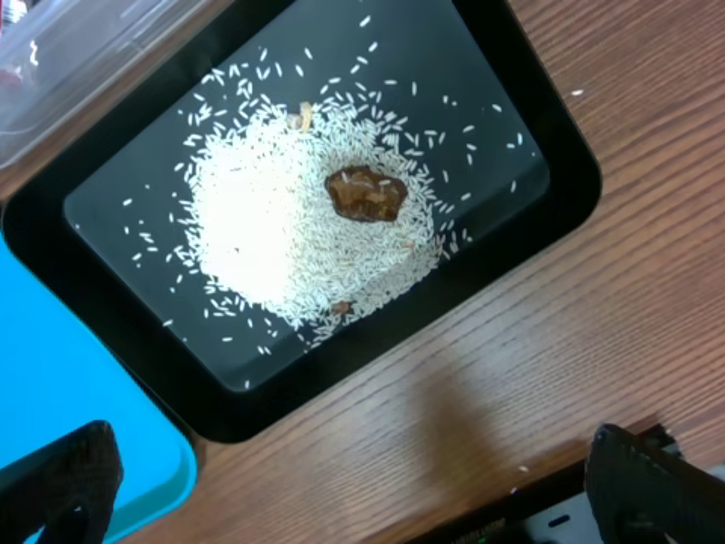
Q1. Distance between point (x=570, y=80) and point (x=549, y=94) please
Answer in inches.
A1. About 1.7 inches

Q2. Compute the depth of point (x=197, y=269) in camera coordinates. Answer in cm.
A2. About 29.9 centimetres

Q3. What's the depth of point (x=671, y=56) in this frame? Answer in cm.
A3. About 27.0 centimetres

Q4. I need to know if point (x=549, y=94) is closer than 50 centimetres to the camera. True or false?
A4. True

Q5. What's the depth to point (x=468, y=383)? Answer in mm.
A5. About 337 millimetres

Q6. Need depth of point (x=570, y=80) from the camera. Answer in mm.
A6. About 273 millimetres

